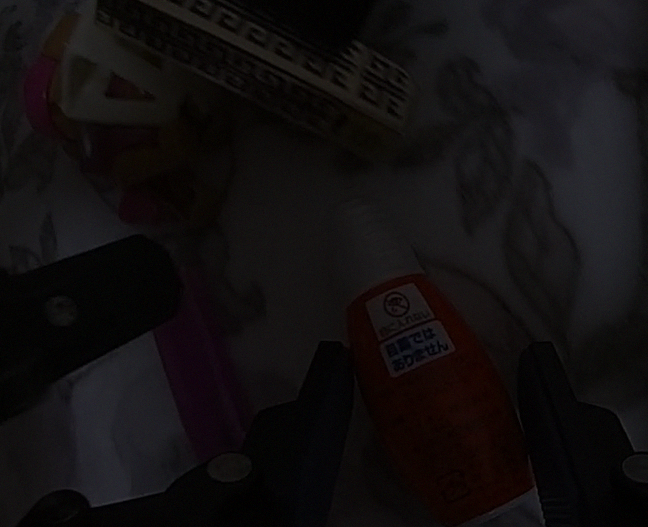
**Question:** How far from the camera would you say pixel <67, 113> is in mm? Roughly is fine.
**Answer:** ~146 millimeters

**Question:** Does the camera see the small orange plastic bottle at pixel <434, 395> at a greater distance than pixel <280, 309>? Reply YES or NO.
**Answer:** NO

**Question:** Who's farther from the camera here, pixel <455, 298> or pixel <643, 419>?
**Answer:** pixel <455, 298>

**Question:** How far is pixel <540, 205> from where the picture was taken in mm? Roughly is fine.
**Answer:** ~126 millimeters

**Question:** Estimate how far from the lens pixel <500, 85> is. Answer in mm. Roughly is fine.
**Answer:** ~135 millimeters

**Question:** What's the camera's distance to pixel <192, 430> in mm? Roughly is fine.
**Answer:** ~144 millimeters

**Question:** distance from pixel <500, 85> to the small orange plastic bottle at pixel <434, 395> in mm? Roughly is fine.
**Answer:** ~78 millimeters

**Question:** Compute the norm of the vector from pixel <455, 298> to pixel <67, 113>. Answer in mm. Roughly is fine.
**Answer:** ~113 millimeters

